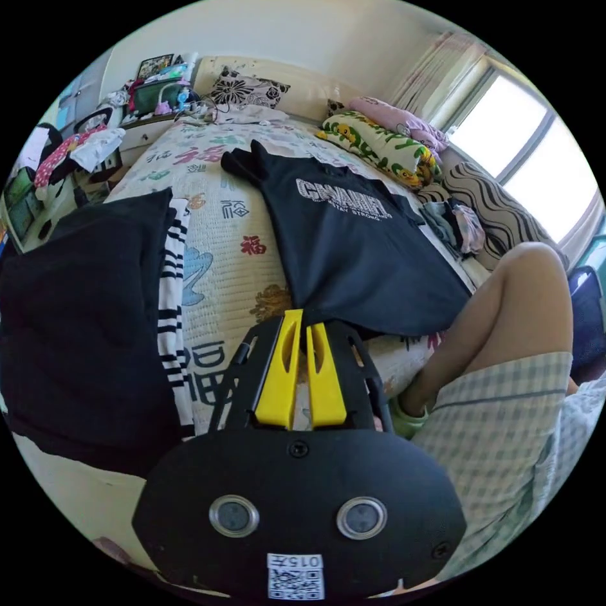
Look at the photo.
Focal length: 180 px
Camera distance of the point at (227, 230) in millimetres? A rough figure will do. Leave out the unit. 425
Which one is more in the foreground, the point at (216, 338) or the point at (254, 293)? point at (216, 338)
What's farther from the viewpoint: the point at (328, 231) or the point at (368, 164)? point at (368, 164)
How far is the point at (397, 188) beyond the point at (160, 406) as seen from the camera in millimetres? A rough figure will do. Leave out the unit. 1065
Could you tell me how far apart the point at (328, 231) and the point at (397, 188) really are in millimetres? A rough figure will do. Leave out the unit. 1304
